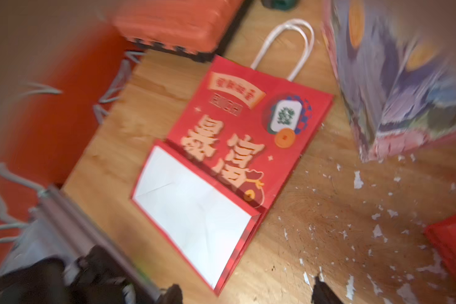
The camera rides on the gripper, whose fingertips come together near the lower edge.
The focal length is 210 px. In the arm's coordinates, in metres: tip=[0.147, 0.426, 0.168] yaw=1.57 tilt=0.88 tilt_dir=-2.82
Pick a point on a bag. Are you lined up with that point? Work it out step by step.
Bag: at (231, 149)
Going straight down, the gripper lands at: (299, 275)
Offset right in the image ≈ -0.085 m
Offset up in the image ≈ 0.155 m
Image right, in the arm's axes = (cos(yaw), sin(yaw)) = (cos(1.57), sin(1.57)) = (0.001, 1.000)
Image up, in the arm's axes = (-sin(yaw), cos(yaw)) = (-1.000, 0.001)
Move = offset right × image right + offset up × image up = -0.085 × (0.001, 1.000) + 0.155 × (-1.000, 0.001) = (-0.155, -0.085) m
Target = tip + move = (0.147, 0.426) + (-0.155, -0.085) = (-0.008, 0.341) m
Length of the move = √((-0.155)² + (-0.085)²) = 0.177 m
Lined up (within 0.02 m)? 0.177 ≥ 0.02, so no
